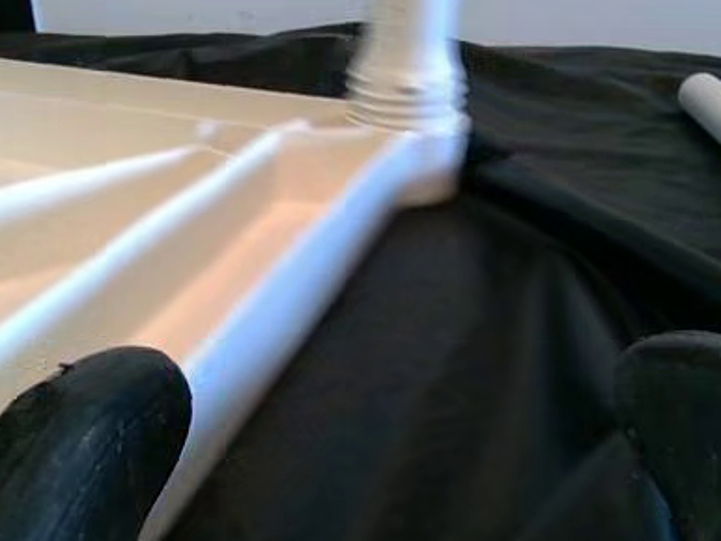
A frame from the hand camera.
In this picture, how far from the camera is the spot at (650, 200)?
Approximately 335 mm
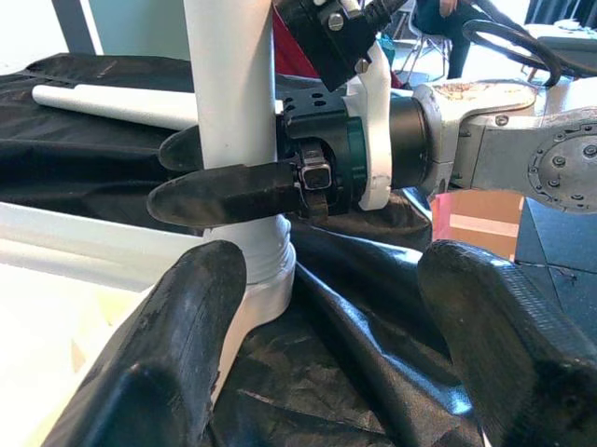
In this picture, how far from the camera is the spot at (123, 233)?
Approximately 231 mm
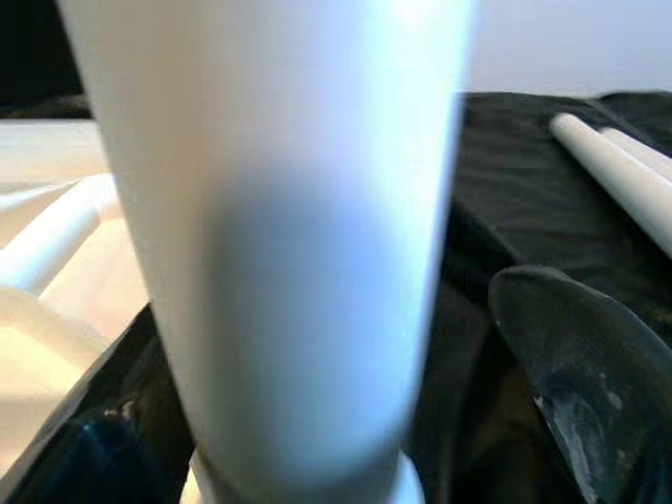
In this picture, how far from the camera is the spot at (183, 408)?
Approximately 61 mm
